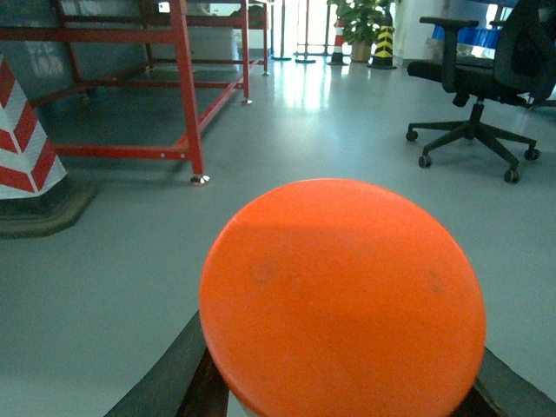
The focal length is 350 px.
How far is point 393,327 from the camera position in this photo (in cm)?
6.0

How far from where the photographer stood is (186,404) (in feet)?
0.204

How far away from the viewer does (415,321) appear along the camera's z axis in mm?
60

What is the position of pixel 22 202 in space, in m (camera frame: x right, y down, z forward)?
(-0.849, -0.040, 1.127)

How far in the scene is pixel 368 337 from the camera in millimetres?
60

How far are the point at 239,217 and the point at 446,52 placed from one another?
1.756 meters

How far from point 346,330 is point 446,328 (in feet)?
0.058

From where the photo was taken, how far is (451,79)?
1504 mm

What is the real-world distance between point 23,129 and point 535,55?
6.168ft

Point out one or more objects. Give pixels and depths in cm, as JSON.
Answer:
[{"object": "red-and-white striped cone", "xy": [26, 140], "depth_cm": 109.8}, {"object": "capacitor", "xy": [342, 301], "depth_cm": 6.1}]

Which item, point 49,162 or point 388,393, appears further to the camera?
point 49,162

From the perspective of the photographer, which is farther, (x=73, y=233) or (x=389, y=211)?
(x=73, y=233)

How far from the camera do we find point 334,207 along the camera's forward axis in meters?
0.065

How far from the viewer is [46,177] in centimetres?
116.8

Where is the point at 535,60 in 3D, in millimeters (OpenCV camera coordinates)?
(1012, -624, 1391)

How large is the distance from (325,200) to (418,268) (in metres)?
0.021

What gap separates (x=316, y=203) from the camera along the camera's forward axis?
66mm

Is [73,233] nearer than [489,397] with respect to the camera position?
No
